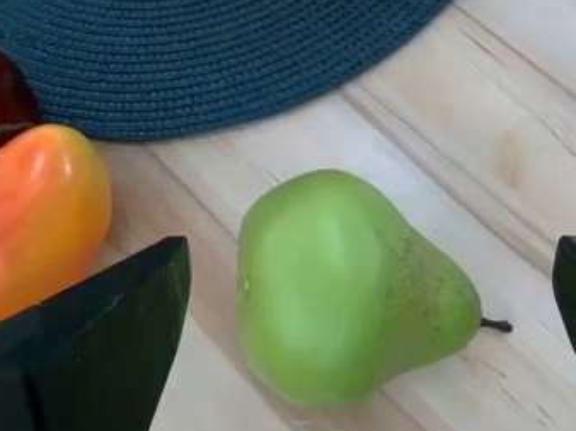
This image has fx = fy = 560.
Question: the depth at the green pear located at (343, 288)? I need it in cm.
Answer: 15.8 cm

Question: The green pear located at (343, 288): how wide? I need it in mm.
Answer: 67 mm

